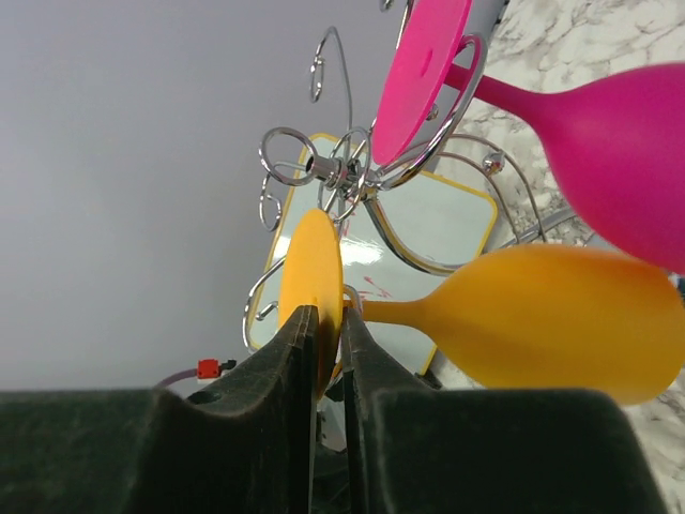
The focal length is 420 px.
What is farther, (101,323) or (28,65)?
(101,323)

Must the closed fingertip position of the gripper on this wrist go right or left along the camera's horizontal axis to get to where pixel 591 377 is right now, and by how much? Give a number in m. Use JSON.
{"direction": "right", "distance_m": 0.096}

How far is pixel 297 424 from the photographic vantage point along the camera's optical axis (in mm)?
92

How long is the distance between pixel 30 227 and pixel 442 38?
710mm

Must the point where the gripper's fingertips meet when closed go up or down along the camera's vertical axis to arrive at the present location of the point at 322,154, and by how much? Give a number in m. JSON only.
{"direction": "up", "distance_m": 0.168}

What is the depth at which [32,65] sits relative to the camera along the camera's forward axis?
551mm

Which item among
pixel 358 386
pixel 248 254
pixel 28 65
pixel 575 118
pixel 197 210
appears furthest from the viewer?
pixel 248 254

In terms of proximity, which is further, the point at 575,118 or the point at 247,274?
the point at 247,274

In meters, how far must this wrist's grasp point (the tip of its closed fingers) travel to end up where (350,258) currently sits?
0.46

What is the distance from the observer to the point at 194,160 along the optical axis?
0.66 metres

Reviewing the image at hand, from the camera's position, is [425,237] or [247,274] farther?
[247,274]

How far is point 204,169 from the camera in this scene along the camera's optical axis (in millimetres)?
672

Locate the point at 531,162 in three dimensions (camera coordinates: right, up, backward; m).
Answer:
(0.240, 0.126, -0.539)

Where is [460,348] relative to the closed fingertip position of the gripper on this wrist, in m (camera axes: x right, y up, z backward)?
(0.050, -0.015, -0.013)

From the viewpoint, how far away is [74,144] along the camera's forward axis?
1.970ft

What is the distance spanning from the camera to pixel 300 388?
9.8 cm

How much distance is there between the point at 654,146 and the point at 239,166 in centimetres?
63.3

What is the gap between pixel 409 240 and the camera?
0.58 meters

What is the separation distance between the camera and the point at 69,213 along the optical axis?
0.63 metres

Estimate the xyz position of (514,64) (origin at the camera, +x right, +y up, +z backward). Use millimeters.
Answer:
(248, 287, -611)

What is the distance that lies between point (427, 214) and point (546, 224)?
0.15 metres

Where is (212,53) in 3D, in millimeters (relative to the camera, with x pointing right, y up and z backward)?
(-196, 304, -611)

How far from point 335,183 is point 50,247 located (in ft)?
2.01

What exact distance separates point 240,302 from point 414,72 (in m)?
0.69

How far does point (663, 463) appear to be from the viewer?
0.34 metres

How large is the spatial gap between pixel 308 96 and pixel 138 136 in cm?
26.8

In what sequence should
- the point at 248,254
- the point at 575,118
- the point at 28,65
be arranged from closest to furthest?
1. the point at 575,118
2. the point at 28,65
3. the point at 248,254
